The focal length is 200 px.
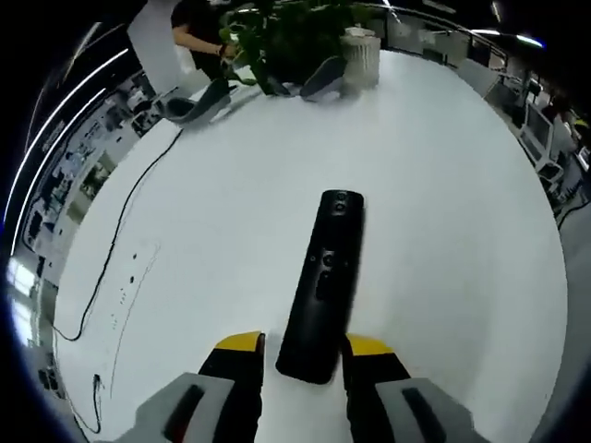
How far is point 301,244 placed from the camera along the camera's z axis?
163 mm

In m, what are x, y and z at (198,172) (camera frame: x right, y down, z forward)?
(-0.156, -0.096, 0.241)

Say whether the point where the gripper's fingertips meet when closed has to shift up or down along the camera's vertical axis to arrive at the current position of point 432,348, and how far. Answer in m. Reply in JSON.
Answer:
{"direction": "down", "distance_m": 0.032}

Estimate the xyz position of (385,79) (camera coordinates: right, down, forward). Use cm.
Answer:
(20.3, -40.4, 34.3)

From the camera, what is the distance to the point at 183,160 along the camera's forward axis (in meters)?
0.270

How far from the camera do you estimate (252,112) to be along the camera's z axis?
12.10 inches

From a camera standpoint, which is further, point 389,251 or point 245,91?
point 245,91

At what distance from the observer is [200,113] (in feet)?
0.954

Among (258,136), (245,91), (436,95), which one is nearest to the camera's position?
(258,136)

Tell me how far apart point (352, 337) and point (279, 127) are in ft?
0.920

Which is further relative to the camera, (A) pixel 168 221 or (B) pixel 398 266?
(A) pixel 168 221

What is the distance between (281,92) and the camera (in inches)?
12.03

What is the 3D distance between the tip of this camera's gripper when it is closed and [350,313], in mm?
36

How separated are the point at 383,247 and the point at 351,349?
0.090 m

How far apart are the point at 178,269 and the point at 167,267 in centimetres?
2.0

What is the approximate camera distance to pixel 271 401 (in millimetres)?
105

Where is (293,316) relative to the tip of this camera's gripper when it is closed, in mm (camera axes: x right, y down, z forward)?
(-6, 3, 1)

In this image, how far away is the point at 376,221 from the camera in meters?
0.163

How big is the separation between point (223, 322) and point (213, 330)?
0.013 m

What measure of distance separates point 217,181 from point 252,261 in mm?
127

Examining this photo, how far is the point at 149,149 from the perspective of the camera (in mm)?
358

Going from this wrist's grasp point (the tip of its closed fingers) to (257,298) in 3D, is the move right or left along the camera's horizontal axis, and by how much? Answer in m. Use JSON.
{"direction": "left", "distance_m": 0.036}

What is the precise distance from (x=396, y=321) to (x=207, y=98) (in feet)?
1.461

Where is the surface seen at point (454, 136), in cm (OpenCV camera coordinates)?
(24.0, -16.4, 21.3)

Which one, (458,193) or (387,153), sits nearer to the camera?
(458,193)

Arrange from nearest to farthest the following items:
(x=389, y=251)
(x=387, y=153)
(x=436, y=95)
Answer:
(x=389, y=251)
(x=387, y=153)
(x=436, y=95)

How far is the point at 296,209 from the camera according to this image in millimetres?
181
